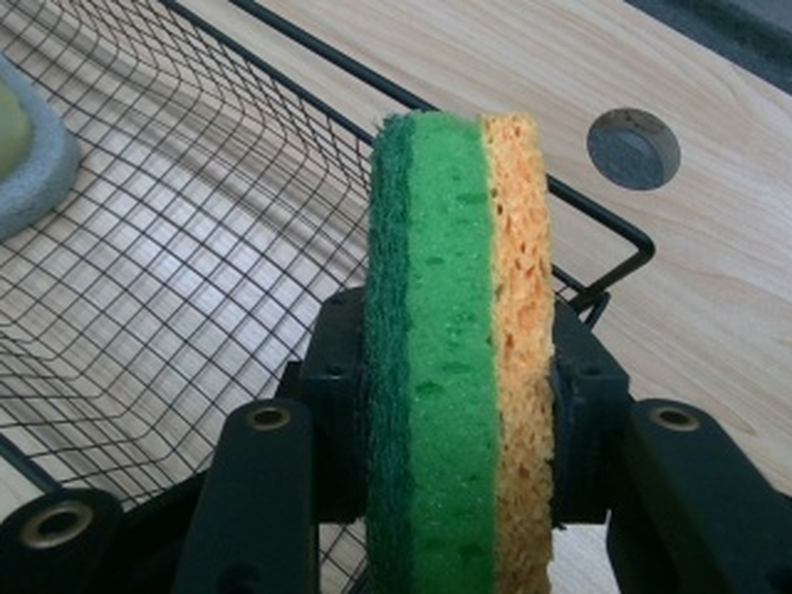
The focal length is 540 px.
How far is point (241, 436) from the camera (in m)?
0.069
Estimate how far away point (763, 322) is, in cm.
25.1
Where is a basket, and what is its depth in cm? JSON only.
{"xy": [92, 332], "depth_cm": 23.6}
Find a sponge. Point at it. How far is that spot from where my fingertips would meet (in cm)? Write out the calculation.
Where the fingertips would meet: pixel (437, 338), depth ≈ 11.2 cm
Sponge: pixel (459, 298), depth ≈ 7.6 cm
Ahead = object depth - fingertip depth = 7.6 - 11.2 = -3.6 cm
Right of the fingertips ≈ 0.0 cm
Down from the fingertips ≈ -0.8 cm
Straight-line distance = √(ahead² + right² + down²) = √((-3.6)² + 0.0² + (-0.8)²) = 3.7 cm
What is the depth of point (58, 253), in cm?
24.7
